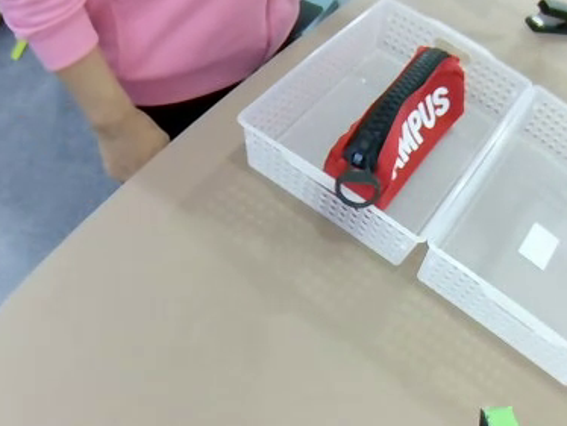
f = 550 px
How far back from the lens is the spot at pixel 457,40? (Unit: cm) Number only.
Answer:
63.2
Give the depth of the spot at pixel 219,402 relative to the camera. (Unit: cm) Number only.
Answer:
45.5
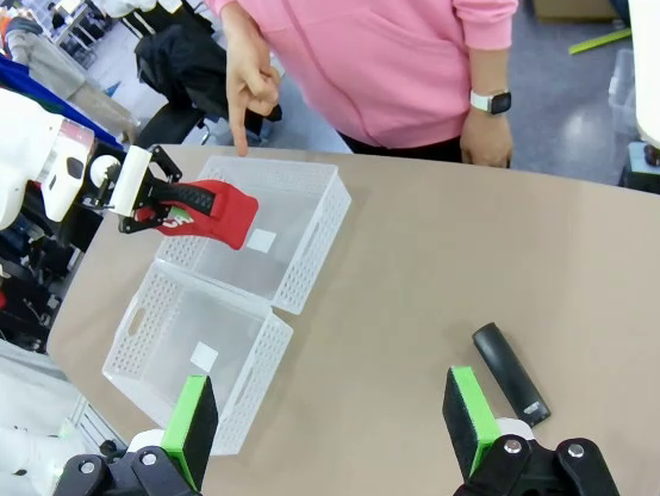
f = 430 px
How far back from the lens is the spot at pixel 242,47? (Unit: cm) Number only.
Answer:
57.5
Give the depth of the spot at pixel 406,179 relative to the camera. (Unit: cm) Number only.
Answer:
61.6
